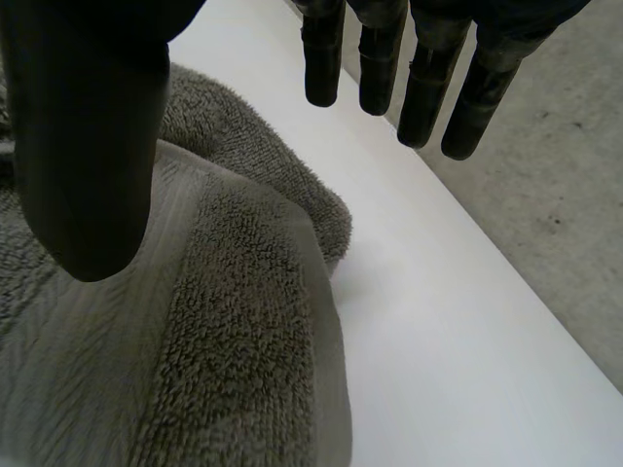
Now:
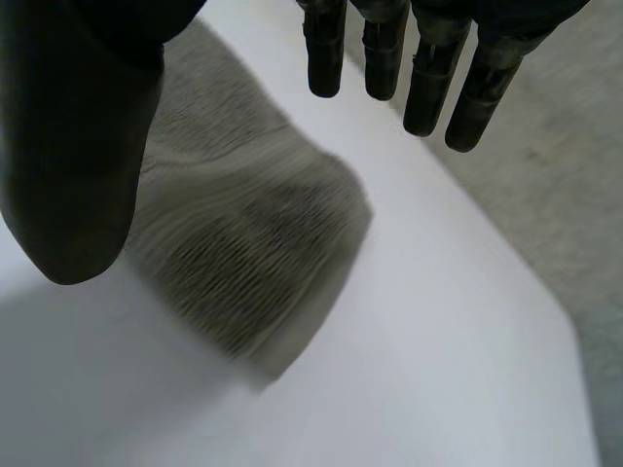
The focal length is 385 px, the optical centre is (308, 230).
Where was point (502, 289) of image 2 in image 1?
out of view
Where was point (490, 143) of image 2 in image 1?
out of view
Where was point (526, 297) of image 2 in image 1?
out of view
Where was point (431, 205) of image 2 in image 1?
[571, 409]
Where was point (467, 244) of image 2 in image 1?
out of view
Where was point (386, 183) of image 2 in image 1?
[510, 375]
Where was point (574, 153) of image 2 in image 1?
out of view
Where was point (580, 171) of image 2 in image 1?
out of view
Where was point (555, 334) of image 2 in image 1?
out of view
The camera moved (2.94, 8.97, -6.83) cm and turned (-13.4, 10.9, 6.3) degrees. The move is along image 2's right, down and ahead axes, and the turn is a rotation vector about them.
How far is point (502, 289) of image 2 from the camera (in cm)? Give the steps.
Same point in image 1: out of view, so can't triangulate
Estimated depth ≈ 50.9 cm
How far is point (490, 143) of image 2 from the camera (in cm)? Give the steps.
Same point in image 1: out of view, so can't triangulate
Estimated depth ≈ 56.6 cm
